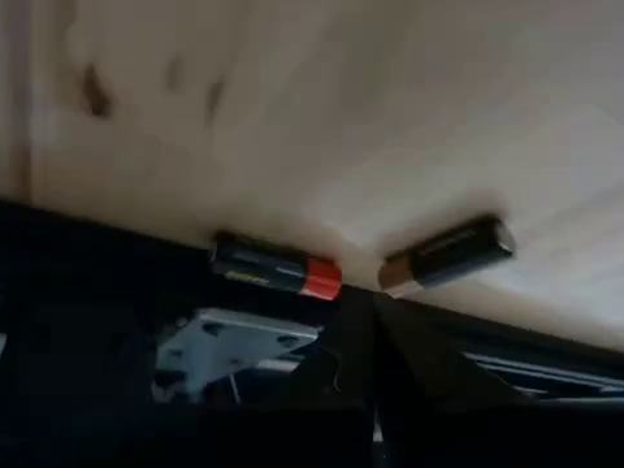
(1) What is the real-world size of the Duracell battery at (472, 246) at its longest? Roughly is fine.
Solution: 0.05 metres.
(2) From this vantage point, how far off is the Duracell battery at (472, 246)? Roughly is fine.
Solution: 0.13 metres.
